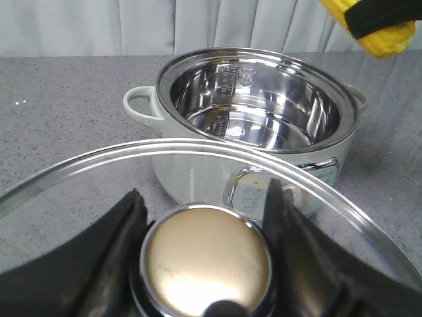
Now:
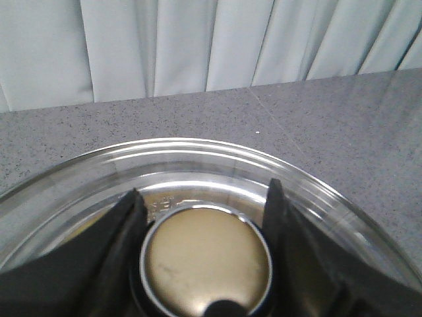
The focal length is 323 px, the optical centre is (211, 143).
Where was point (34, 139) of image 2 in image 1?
[141, 69]
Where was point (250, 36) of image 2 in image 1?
[282, 13]
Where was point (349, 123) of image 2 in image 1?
[354, 77]
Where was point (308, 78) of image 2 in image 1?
[326, 50]
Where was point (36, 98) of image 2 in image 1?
[140, 48]
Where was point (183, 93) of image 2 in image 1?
hidden
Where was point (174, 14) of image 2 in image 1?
out of view
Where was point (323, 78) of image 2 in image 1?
[338, 52]
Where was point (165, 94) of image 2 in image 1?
hidden
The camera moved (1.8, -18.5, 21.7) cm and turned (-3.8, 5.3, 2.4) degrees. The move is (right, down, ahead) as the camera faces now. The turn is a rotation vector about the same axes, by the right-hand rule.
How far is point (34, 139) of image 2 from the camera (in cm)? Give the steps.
Match in image 1: (141, 69)
Lens distortion: small
Without the rotation = (141, 69) rotated by (3.8, -5.3, -2.4) degrees = (104, 48)
Shift in y = 48 - 139 = -91 px
Pixels from centre = 48 - 143 = -95 px
Depth = (focal length × move down - pixels from centre × move ahead) / shift = (323 × (-18.5) - (-95) × 21.7) / (-91) = (-5975.5 - (-2061.5)) / (-91) = -3914 / (-91) = 43.0 cm
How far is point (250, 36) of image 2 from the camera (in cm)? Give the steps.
Match in image 1: (282, 13)
Lens distortion: small
Without the rotation = (282, 13) rotated by (3.8, -5.3, -2.4) degrees = (247, -13)
Shift in y = -13 - 36 = -49 px
Pixels from centre = -13 - 143 = -156 px
Depth = (focal length × move down - pixels from centre × move ahead) / shift = (323 × (-18.5) - (-156) × 21.7) / (-49) = (-5975.5 - (-3385.2)) / (-49) = -2590.3 / (-49) = 52.9 cm
